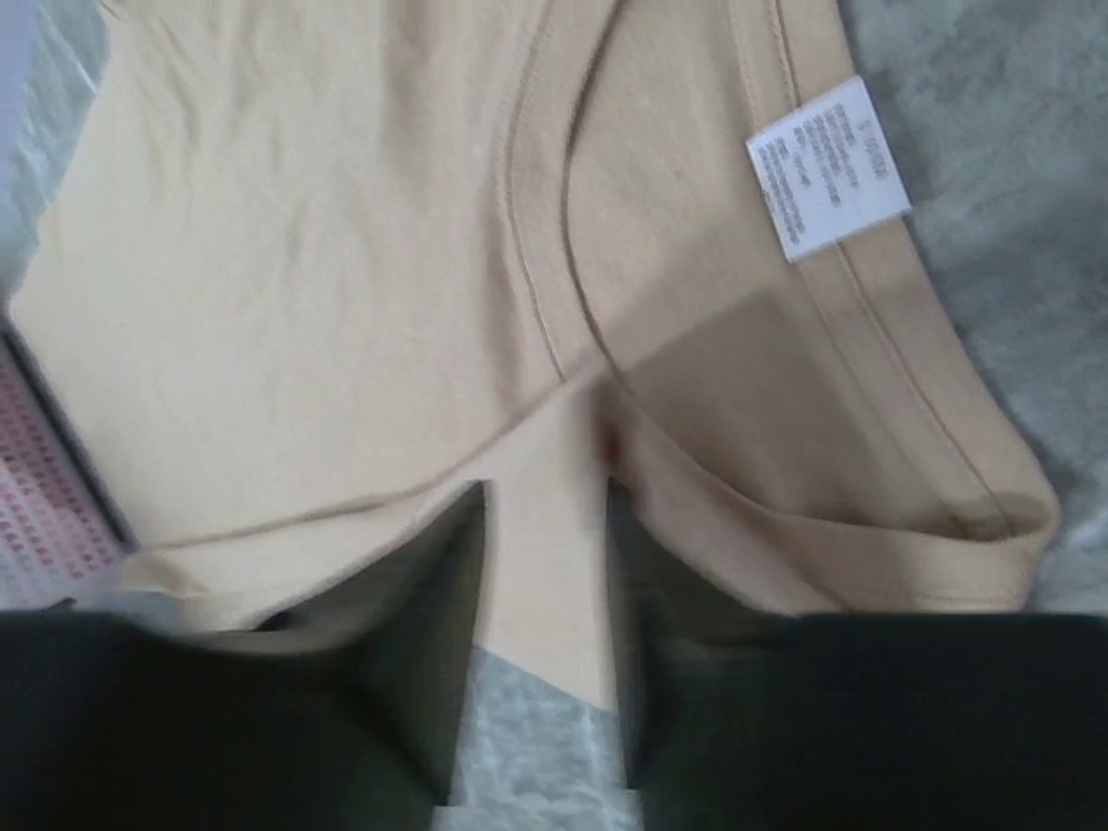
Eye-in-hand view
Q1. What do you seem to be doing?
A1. You seem to be handling a piece of clothing, perhaps to fold or straighten it.

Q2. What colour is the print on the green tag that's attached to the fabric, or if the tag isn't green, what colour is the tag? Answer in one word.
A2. White

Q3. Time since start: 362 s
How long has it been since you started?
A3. 362 seconds

Q4. Ignore everything else; how wide is the thing at (830, 165)? Reply in plain English.
A4. Approximately 30 mm.

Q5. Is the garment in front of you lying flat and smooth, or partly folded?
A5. Partly folded

